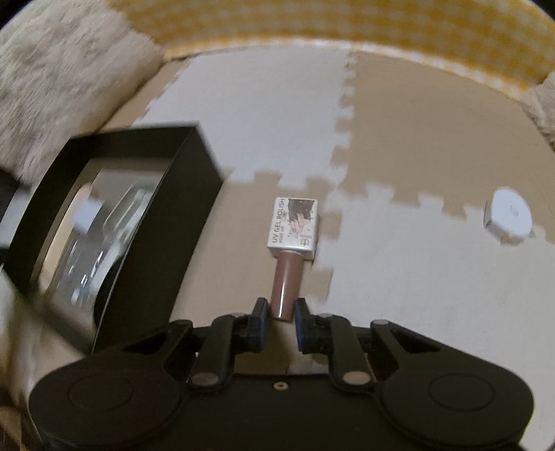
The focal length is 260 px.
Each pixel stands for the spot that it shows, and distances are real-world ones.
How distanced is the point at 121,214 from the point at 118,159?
0.077m

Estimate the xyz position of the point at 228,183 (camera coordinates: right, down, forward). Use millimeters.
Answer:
(-50, -52, 226)

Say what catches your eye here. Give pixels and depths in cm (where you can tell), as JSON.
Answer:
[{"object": "box", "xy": [138, 221]}, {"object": "UV gel polish bottle", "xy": [293, 232], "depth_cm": 16.4}, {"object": "white round tape measure", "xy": [509, 215]}]

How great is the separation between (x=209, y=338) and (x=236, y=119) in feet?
0.841

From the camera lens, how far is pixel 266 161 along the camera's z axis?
232mm

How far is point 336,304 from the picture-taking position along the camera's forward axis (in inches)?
6.70

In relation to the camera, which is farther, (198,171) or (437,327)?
(198,171)

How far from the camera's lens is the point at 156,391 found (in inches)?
1.84

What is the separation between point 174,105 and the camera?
0.303 meters

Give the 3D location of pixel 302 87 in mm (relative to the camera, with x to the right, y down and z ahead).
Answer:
(24, -192, 282)

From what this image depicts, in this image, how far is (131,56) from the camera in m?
0.295

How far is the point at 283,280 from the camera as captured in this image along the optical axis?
15.7cm

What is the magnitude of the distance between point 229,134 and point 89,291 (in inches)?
8.42

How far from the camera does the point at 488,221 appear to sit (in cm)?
17.2

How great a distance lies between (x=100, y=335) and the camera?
0.356ft

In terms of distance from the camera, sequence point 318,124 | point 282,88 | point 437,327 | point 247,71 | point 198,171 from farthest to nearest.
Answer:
point 247,71
point 282,88
point 318,124
point 198,171
point 437,327

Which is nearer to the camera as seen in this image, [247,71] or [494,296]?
[494,296]
